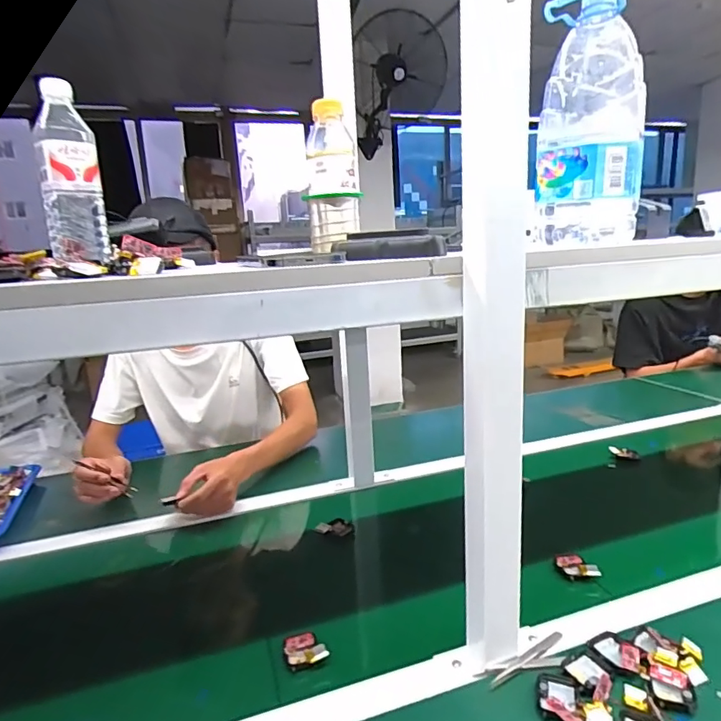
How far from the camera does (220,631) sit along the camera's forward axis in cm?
122.1

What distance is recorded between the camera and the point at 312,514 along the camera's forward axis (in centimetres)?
130.5

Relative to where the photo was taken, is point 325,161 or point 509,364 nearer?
point 509,364

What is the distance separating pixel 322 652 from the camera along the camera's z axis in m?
0.523

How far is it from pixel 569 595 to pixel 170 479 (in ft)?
2.867

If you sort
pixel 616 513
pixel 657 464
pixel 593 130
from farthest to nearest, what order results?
1. pixel 657 464
2. pixel 616 513
3. pixel 593 130

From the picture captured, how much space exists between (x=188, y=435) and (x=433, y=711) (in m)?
0.851

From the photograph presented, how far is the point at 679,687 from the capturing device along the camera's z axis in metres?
0.464

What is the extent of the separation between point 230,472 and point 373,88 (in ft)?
6.835

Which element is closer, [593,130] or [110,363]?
[593,130]

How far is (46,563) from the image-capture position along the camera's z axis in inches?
30.94

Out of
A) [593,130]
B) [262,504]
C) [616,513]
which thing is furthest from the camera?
[616,513]

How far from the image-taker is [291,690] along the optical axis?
1.686 ft

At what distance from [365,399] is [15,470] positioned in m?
0.743

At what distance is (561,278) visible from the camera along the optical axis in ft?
1.585

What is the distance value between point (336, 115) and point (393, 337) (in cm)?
228.8

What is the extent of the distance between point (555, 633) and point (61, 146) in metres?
0.774

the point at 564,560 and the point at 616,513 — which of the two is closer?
the point at 564,560

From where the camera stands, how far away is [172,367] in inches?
42.15

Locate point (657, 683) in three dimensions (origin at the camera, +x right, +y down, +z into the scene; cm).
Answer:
(28.0, 30.5, 46.9)

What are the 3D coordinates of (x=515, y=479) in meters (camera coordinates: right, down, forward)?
(0.144, 0.111, 0.464)

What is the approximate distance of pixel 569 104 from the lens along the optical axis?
1.637ft

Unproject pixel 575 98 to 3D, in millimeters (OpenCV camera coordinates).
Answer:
(215, -262, 496)
